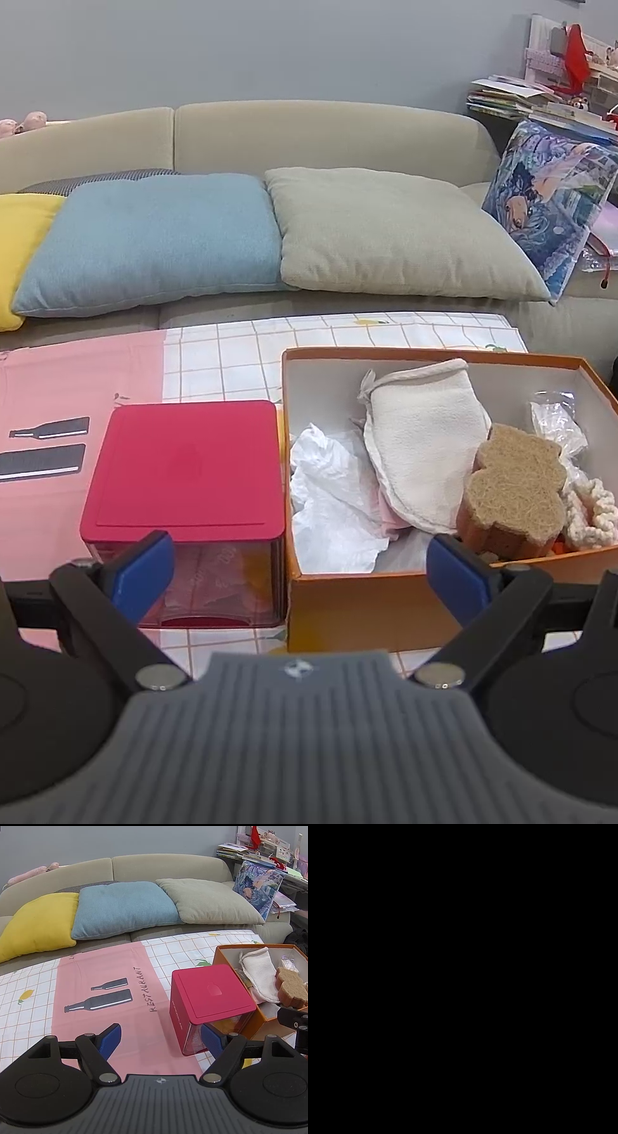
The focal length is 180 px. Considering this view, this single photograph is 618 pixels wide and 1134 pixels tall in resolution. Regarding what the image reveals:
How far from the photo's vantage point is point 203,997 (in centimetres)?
27.0

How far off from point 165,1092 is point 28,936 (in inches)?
28.54

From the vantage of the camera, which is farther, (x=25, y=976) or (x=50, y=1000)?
(x=25, y=976)

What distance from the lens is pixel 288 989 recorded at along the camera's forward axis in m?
0.31

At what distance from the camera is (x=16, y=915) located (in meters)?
0.63

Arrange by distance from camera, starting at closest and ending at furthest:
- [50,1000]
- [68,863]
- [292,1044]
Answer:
1. [292,1044]
2. [50,1000]
3. [68,863]

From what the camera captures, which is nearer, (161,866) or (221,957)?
(221,957)

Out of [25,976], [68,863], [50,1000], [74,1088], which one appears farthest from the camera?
[68,863]

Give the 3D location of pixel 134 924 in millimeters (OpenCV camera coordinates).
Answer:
(-73, -206, 631)

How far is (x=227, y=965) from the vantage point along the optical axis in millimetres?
344

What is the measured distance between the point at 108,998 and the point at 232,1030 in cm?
29.5

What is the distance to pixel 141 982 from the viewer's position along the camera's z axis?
0.47m

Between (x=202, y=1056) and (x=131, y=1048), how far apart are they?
0.14m

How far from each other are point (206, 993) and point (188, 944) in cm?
34.9

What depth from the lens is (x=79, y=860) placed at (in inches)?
41.87

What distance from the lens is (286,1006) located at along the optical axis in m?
0.31

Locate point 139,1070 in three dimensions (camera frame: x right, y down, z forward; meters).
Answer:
(-0.028, 0.167, 0.298)

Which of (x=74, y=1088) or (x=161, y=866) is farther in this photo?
(x=161, y=866)

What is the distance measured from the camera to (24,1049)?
12.27 inches

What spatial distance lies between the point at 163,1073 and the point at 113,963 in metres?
0.35

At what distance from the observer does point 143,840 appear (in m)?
1.09

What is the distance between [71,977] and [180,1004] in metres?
0.35

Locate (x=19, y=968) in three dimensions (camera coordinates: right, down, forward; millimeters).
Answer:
(-536, -49, 552)
